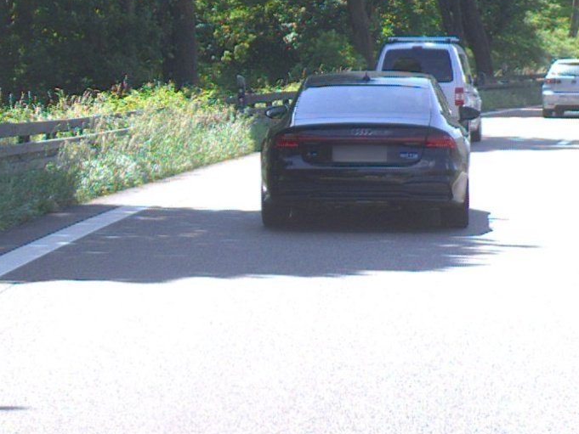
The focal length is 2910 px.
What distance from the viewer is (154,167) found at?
3534cm

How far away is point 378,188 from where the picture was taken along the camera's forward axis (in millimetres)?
24771

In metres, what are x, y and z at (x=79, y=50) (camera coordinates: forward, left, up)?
(54.54, 3.94, 3.10)

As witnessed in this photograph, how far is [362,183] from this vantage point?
81.5 feet

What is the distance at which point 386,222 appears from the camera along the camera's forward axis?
90.6ft

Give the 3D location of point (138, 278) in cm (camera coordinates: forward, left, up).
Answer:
(2070, 107, -43)

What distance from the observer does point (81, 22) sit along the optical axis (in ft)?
177

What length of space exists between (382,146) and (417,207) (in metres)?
0.60

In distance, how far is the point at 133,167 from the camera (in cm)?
3420

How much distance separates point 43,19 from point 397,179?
32.0 metres

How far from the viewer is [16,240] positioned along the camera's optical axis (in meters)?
24.9

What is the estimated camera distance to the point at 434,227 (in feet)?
88.4

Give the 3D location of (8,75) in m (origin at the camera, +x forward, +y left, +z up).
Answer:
(54.41, 5.26, 2.64)

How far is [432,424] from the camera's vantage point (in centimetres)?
1234
